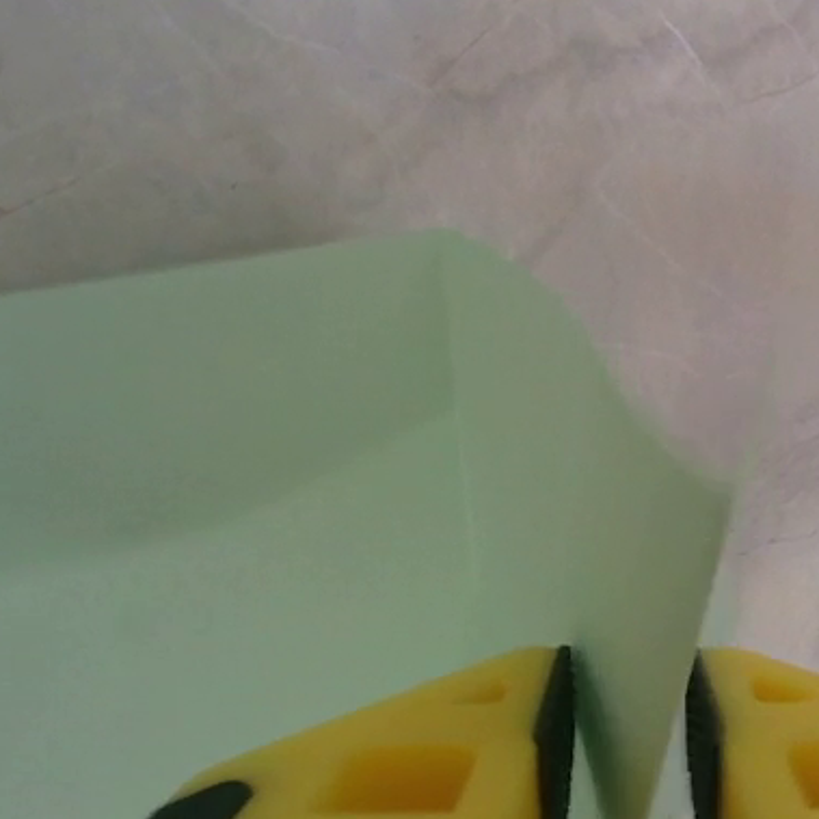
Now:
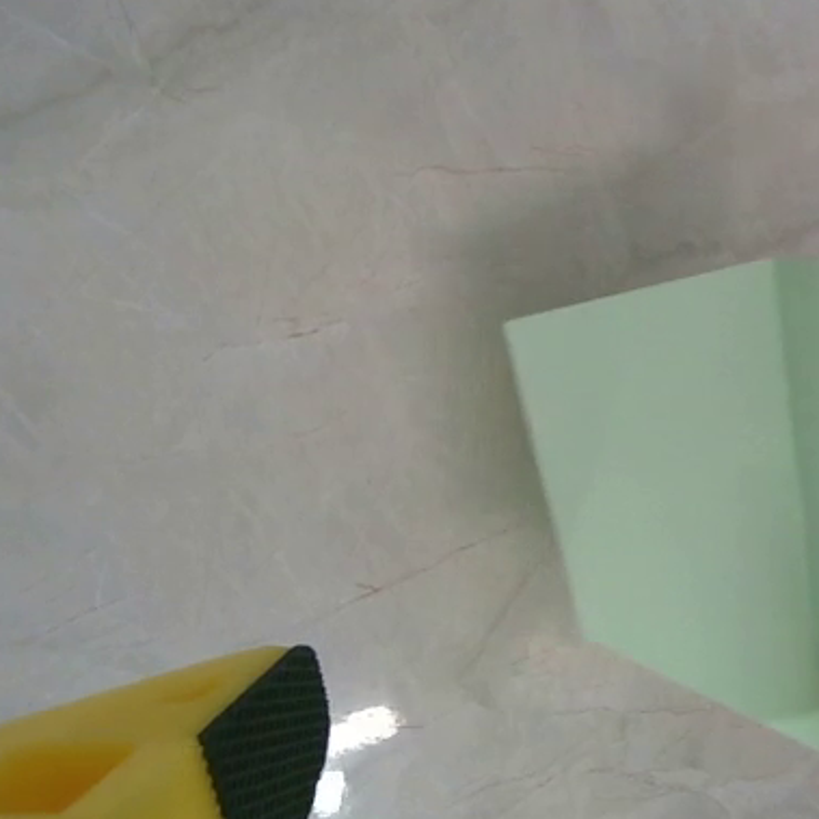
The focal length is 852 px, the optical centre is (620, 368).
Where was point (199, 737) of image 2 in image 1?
on the gripper
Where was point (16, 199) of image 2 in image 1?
out of view
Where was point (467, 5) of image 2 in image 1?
out of view
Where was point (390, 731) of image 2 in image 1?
out of view
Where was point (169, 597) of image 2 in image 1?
out of view
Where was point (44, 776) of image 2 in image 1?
on the gripper
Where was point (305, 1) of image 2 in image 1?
out of view
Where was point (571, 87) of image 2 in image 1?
out of view
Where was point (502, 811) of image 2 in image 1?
out of view
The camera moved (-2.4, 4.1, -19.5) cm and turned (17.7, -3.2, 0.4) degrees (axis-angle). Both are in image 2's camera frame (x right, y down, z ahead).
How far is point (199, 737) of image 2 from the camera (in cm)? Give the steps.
In image 1: it moves with the camera, so can't triangulate
Depth by eye ≈ 6.8 cm
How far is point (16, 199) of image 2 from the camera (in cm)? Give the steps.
In image 1: out of view, so can't triangulate
Depth by eye ≈ 18.4 cm
